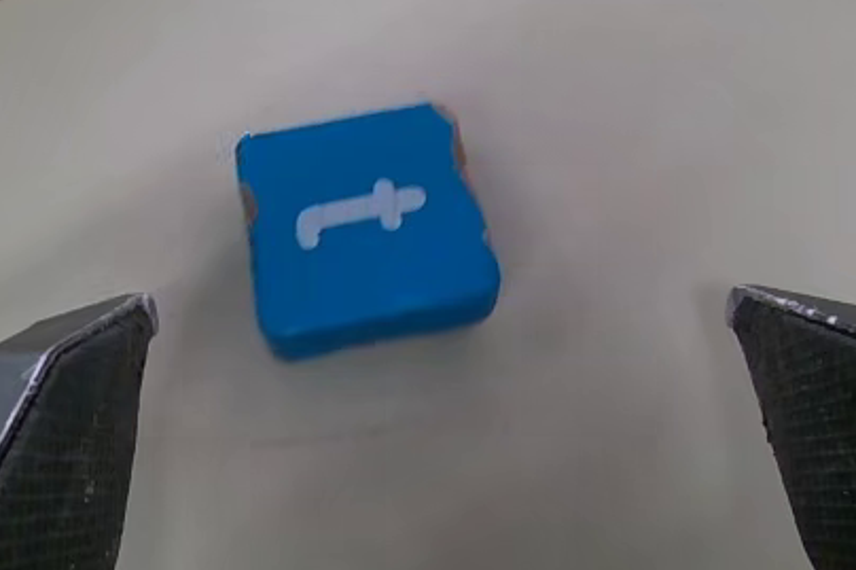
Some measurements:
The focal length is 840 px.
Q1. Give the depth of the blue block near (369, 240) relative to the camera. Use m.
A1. About 0.107 meters

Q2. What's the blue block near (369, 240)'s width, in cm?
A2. About 3.0 centimeters

